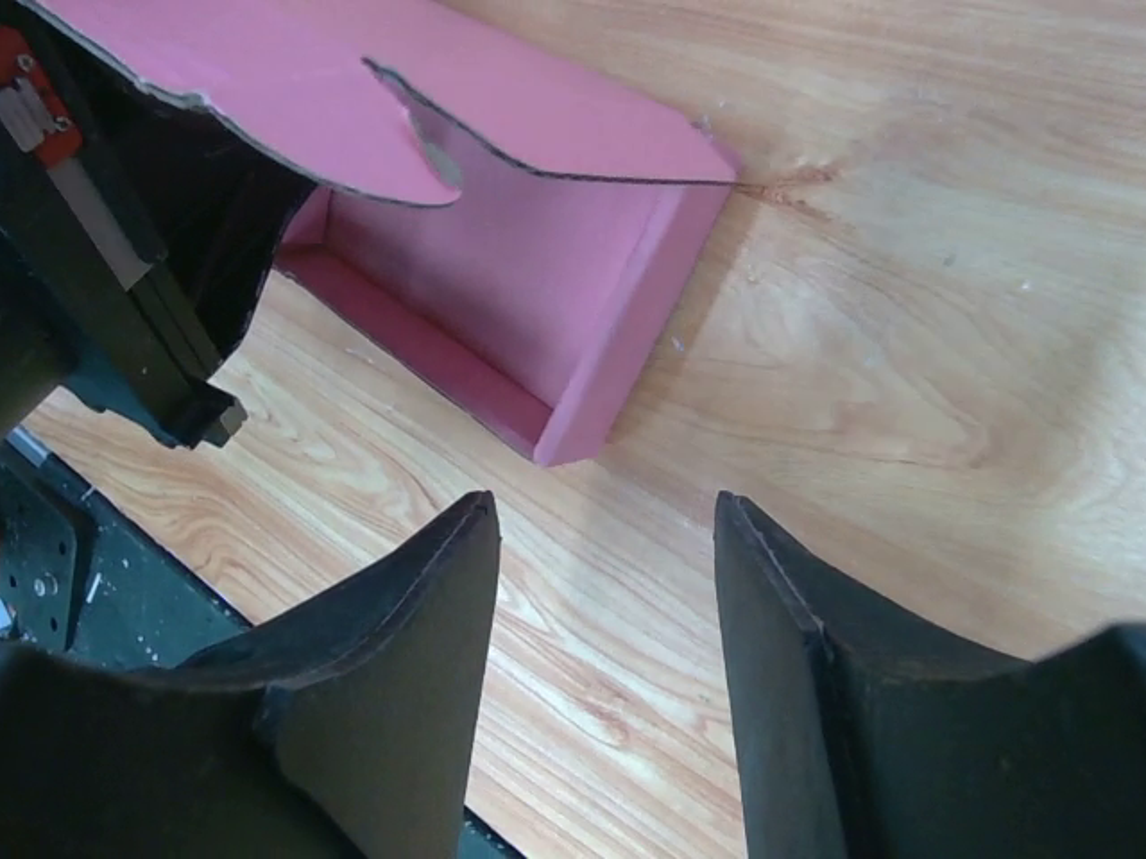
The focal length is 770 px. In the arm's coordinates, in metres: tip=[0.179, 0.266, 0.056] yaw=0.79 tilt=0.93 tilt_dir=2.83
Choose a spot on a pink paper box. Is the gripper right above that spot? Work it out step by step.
Pink paper box: pixel (498, 233)
Going straight down, the gripper lands at: (682, 484)
Error right in the picture ≈ -0.053 m
Error up in the picture ≈ 0.066 m
Picture right, in the arm's axes = (cos(yaw), sin(yaw)) = (cos(0.79), sin(0.79)) = (0.704, 0.710)
Picture up, in the arm's axes = (-sin(yaw), cos(yaw)) = (-0.710, 0.704)
Move = error right × picture right + error up × picture up = -0.053 × (0.704, 0.710) + 0.066 × (-0.710, 0.704) = (-0.084, 0.009) m
Goal = tip + move = (0.179, 0.266) + (-0.084, 0.009) = (0.095, 0.275) m
Length of the move = √((-0.084)² + 0.009²) = 0.084 m
Lined up (within 0.02 m)? 0.084 ≥ 0.02, so no
